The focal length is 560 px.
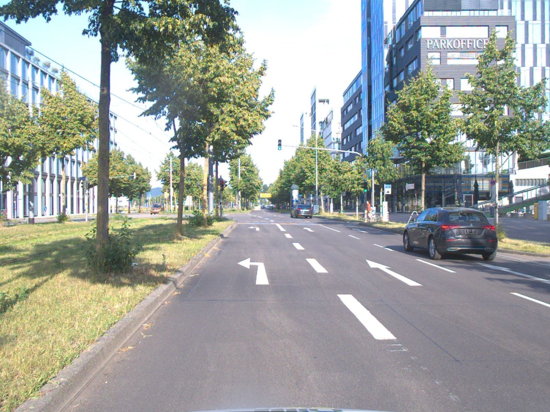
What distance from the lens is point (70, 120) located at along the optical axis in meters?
37.8

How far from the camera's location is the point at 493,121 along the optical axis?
20629mm

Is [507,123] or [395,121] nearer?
[507,123]

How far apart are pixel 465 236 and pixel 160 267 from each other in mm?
8168

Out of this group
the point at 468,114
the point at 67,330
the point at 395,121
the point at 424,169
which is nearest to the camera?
the point at 67,330

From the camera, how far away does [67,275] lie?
10365 millimetres

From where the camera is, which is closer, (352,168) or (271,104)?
(271,104)

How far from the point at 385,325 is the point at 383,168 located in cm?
3303

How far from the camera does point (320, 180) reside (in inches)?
2944

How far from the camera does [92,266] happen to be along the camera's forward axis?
11775mm

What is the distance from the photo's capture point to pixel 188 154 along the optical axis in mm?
19910

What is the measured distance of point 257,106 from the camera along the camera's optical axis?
30951mm

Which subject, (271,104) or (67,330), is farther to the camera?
(271,104)

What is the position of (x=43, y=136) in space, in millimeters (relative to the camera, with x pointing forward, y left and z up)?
(38510, 16183, 4611)

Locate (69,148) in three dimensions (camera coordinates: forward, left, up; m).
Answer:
(37.82, 14.10, 3.74)

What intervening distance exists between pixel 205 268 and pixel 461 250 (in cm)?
679

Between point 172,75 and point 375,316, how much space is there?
15439mm

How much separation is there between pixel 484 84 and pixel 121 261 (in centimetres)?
1654

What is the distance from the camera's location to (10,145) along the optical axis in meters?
28.7

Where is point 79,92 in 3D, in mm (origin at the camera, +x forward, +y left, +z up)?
(37964, 13456, 7454)

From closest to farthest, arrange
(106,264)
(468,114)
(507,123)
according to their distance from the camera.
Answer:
(106,264), (507,123), (468,114)

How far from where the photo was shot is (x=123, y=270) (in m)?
10.3

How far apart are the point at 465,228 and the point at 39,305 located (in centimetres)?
1107
